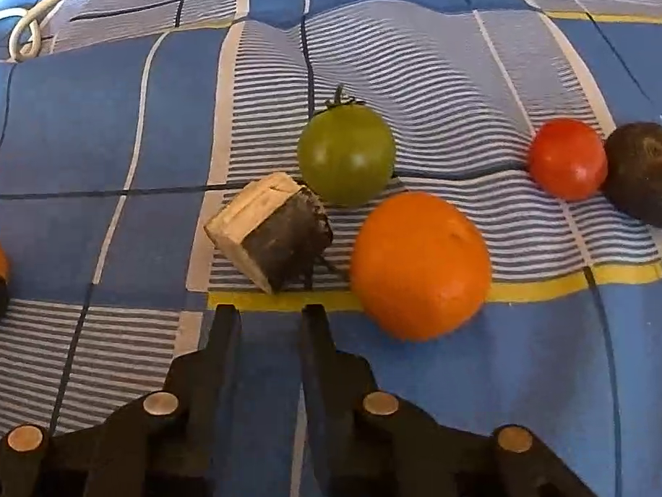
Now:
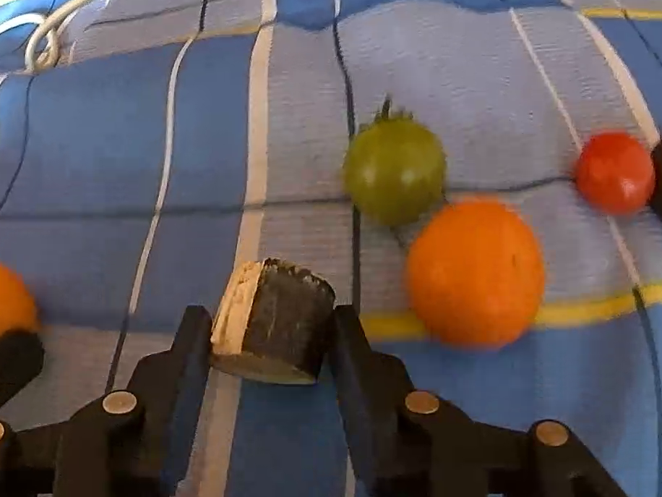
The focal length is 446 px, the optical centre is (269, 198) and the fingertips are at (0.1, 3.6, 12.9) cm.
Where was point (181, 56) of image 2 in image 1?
[154, 48]
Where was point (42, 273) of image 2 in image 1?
[13, 246]
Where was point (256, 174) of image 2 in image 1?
[219, 158]
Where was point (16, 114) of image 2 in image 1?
out of view
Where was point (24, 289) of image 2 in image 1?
out of view
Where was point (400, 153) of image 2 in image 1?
[351, 138]
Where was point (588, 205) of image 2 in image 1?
[540, 189]
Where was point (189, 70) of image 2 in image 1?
[162, 61]
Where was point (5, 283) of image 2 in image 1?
out of view
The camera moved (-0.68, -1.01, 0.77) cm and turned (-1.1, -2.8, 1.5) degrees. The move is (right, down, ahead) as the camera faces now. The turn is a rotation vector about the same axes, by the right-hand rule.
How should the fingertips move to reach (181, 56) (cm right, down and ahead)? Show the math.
Same point in image 1: (154, 48)
Lens distortion: too large to triangulate
Estimated depth ≈ 21.0 cm
Right of the camera ≈ -4.4 cm
Down from the camera ≈ -7.1 cm
From the fingertips = (right, down, depth) − fingertips = (-4.4, -7.1, 21.0) − (0.1, 3.6, 12.9) = (-4.5, -10.7, 8.1) cm
Between the fingers? no
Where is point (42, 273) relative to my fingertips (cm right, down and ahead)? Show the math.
Same point in image 1: (13, 246)
Lens distortion: significant, but it mostly cancels in the depth
Corrected for the turn = (13, 246) rotated by (1.1, 2.8, -1.5) degrees = (43, 242)
Disparity in y = 242 − 273 = -31 px
Pixels from centre = 242 − 198 = 44 px
Depth = (focal length × move down − pixels from centre × move ahead) / disparity = (446 × (-1.01) − 44 × 0.77) / (-31) = (-450.46 − 33.88) / (-31) = -484.34 / (-31) = 15.6 cm
Right of the camera ≈ -8.9 cm
Down from the camera ≈ 2.9 cm
From the fingertips = (right, down, depth) − fingertips = (-8.9, 2.9, 15.6) − (0.1, 3.6, 12.9) = (-9.0, -0.7, 2.7) cm
Between the fingers? no
